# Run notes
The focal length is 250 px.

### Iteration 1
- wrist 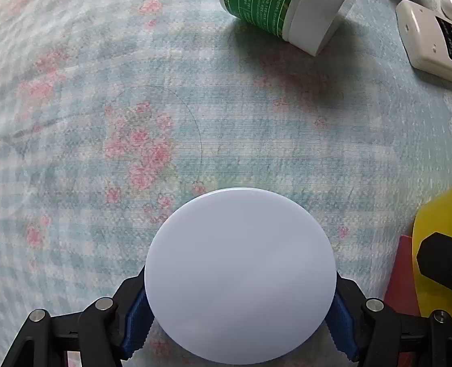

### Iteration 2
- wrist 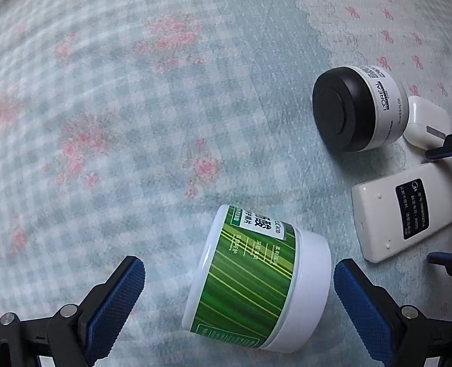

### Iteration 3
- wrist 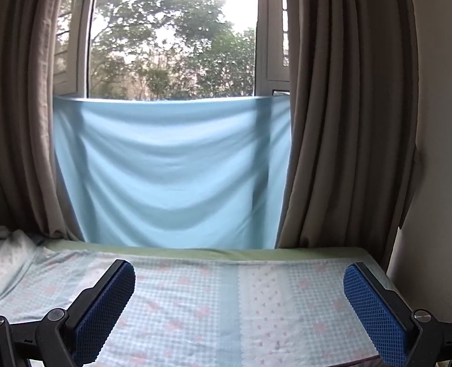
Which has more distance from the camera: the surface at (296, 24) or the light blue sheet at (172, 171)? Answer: the light blue sheet at (172, 171)
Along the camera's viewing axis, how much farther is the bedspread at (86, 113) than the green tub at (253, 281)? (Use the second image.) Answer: 64 mm
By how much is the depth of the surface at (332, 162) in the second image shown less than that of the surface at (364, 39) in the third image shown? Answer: 597 mm
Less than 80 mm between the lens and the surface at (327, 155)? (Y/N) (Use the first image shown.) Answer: N
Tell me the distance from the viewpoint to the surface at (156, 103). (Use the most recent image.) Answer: 1075 mm
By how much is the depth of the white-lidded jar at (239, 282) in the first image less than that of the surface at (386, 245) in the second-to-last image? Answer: 61 mm
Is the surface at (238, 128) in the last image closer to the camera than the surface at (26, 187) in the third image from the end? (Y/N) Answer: N
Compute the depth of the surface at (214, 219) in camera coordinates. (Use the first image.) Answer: 80 mm
